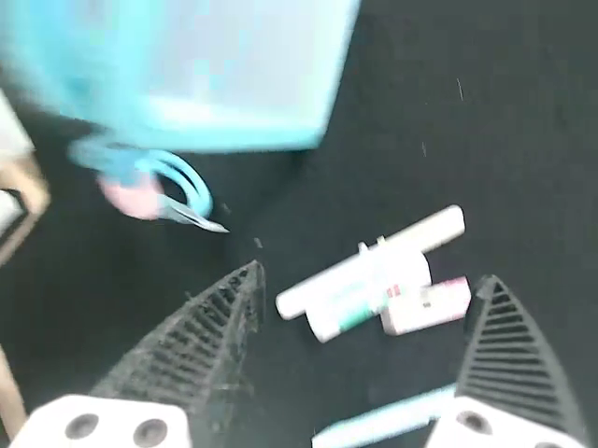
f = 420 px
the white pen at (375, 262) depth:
0.273 m
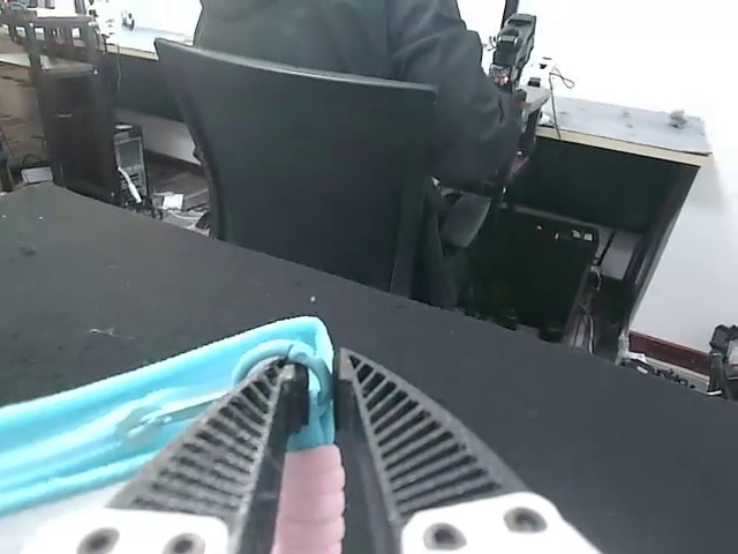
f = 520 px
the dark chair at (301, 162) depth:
0.764 m
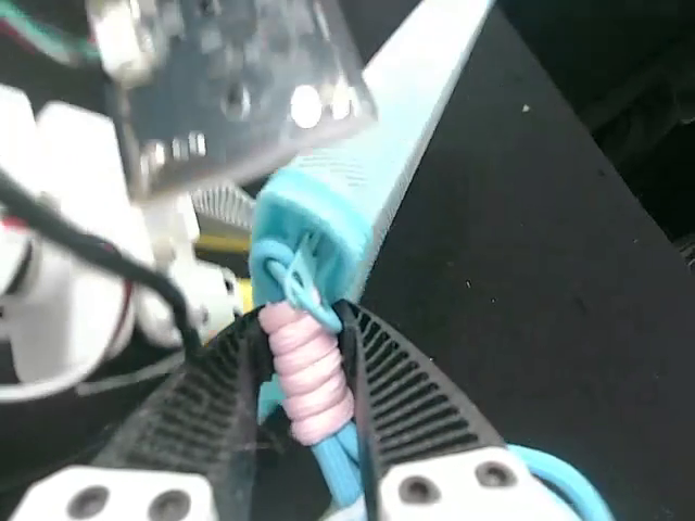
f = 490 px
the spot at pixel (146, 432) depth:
0.086 m
